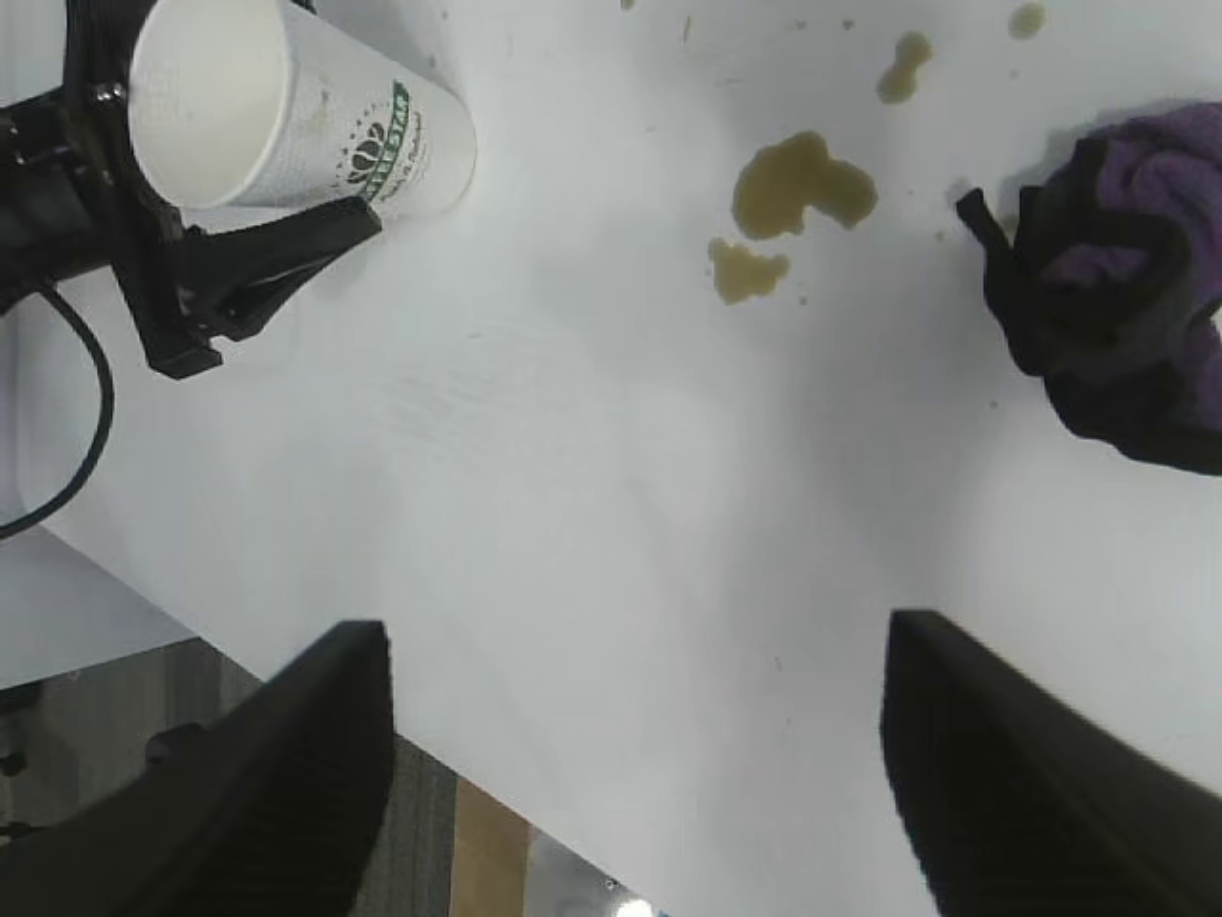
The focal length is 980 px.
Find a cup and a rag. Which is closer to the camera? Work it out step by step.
Cup: at (287, 115), depth ≈ 31.8 cm
Rag: at (1125, 325), depth ≈ 22.7 cm
Compare the depths: 22.7 < 31.8
Answer: rag
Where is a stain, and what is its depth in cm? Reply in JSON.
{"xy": [802, 186], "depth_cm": 33.7}
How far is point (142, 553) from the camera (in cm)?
62.7
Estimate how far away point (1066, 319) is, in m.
0.24
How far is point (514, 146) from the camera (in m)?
0.42
